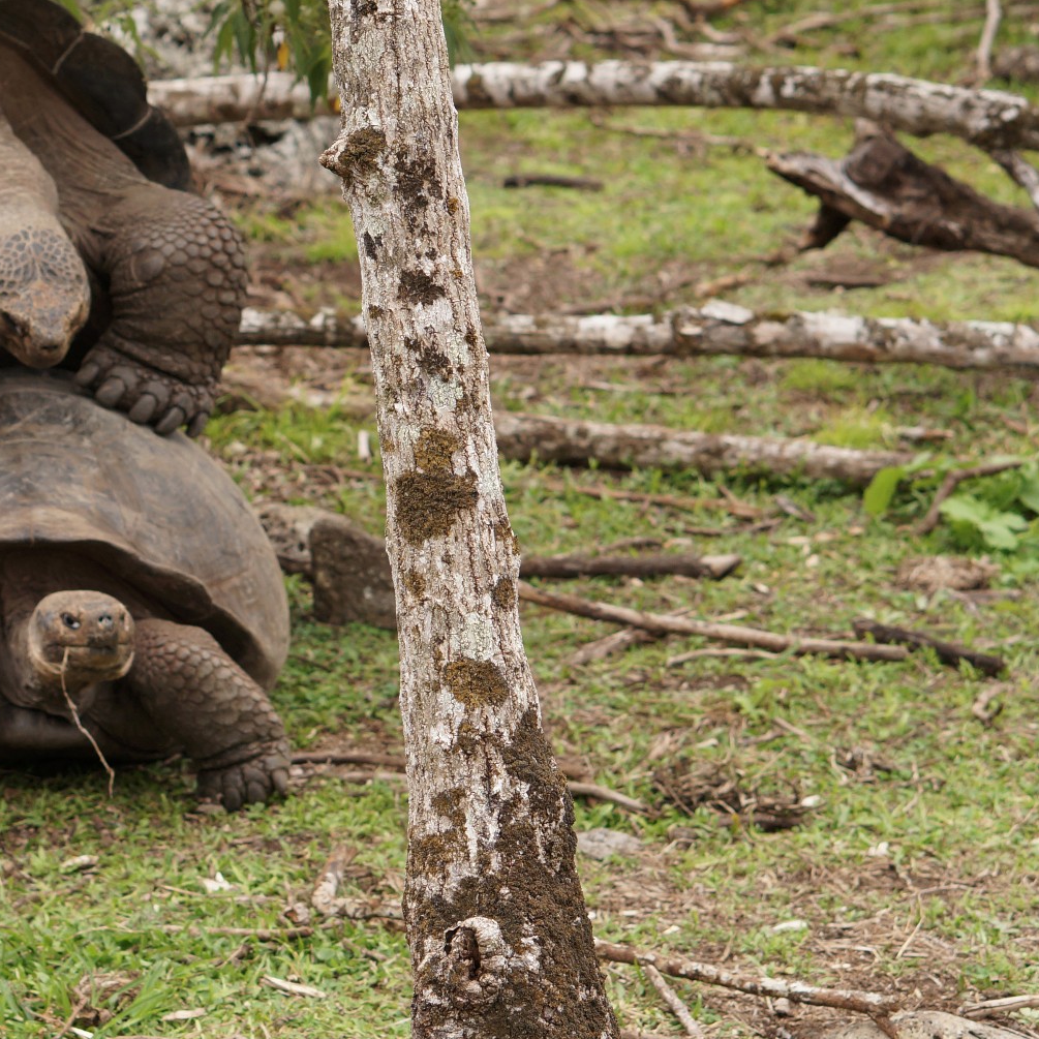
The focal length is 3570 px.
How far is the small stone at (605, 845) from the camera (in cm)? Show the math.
Edges: (577, 850), (636, 837)
Actual span ≈ 11.3 cm
Span in pixels = √((636 − 577)² + (850 − 837)²) = 60 px
Depth = focal length × actual span / span in pixels = 3570 × 11.3 / 60 = 672.4 cm
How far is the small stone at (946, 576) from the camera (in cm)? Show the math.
Edges: (897, 573), (996, 573)
Actual span ≈ 25.5 cm
Span in pixels = 996 − 897 = 99 px
Depth = focal length × actual span / span in pixels = 3570 × 25.5 / 99 = 919.5 cm
